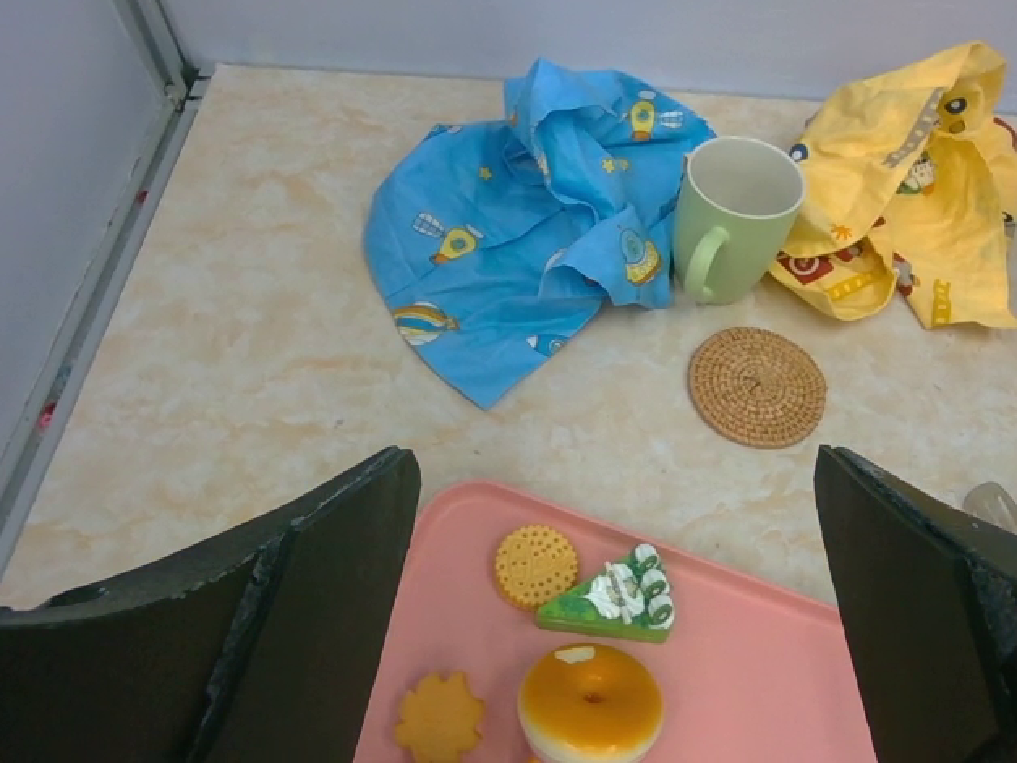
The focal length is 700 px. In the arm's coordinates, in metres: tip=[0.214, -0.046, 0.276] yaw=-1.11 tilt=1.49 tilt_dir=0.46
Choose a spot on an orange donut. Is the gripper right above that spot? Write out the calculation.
Orange donut: pixel (590, 705)
Going straight down, the gripper lands at: (561, 689)
Error right in the picture ~ 0.013 m
Error up in the picture ~ -0.007 m
Picture right, in the arm's axes = (cos(yaw), sin(yaw)) = (cos(-1.11), sin(-1.11)) = (0.445, -0.896)
Picture up, in the arm's axes = (-sin(yaw), cos(yaw)) = (0.896, 0.445)
Move = error right * picture right + error up * picture up = 0.013 * (0.445, -0.896) + (-0.007) * (0.896, 0.445) = (0.000, -0.015) m
Target = tip + move = (0.214, -0.046) + (0.000, -0.015) = (0.214, -0.061) m
Distance to move = sqrt(0.000**2 + (-0.015)**2) = 0.015 m
Lined up (within 0.02 m)? 0.015 < 0.02, so yes
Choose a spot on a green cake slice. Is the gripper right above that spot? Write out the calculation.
Green cake slice: pixel (619, 605)
Going straight down, the gripper lands at: (561, 689)
Error right in the picture ~ 0.028 m
Error up in the picture ~ 0.042 m
Picture right, in the arm's axes = (cos(yaw), sin(yaw)) = (cos(-1.11), sin(-1.11)) = (0.445, -0.896)
Picture up, in the arm's axes = (-sin(yaw), cos(yaw)) = (0.896, 0.445)
Move = error right * picture right + error up * picture up = 0.028 * (0.445, -0.896) + 0.042 * (0.896, 0.445) = (0.050, -0.006) m
Target = tip + move = (0.214, -0.046) + (0.050, -0.006) = (0.264, -0.052) m
Distance to move = sqrt(0.050**2 + (-0.006)**2) = 0.050 m
Lined up (within 0.02 m)? 0.050 >= 0.02, so no
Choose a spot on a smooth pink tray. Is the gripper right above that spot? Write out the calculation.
Smooth pink tray: pixel (752, 669)
Going straight down, the gripper lands at: (561, 689)
Error right in the picture ~ 0.106 m
Error up in the picture ~ 0.021 m
Picture right, in the arm's axes = (cos(yaw), sin(yaw)) = (cos(-1.11), sin(-1.11)) = (0.445, -0.896)
Picture up, in the arm's axes = (-sin(yaw), cos(yaw)) = (0.896, 0.445)
Move = error right * picture right + error up * picture up = 0.106 * (0.445, -0.896) + 0.021 * (0.896, 0.445) = (0.066, -0.086) m
Target = tip + move = (0.214, -0.046) + (0.066, -0.086) = (0.280, -0.132) m
Distance to move = sqrt(0.066**2 + (-0.086)**2) = 0.108 m
Lined up (within 0.02 m)? 0.108 >= 0.02, so no
